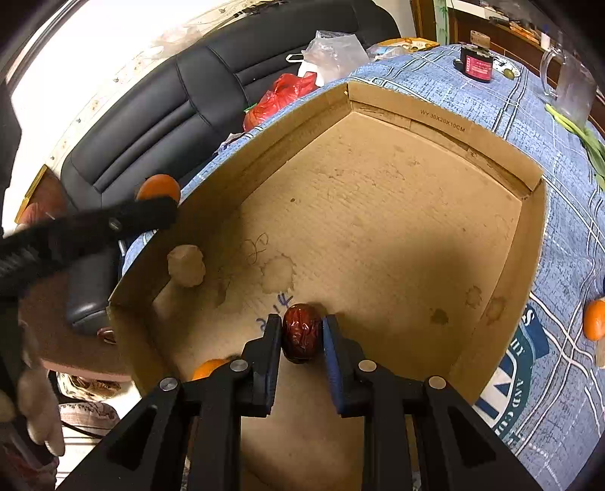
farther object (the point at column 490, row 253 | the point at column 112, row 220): point at column 490, row 253
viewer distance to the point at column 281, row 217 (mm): 168
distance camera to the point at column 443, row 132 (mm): 150
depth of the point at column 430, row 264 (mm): 128
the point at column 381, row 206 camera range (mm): 152
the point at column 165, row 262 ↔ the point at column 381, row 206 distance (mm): 169
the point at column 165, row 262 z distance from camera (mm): 163
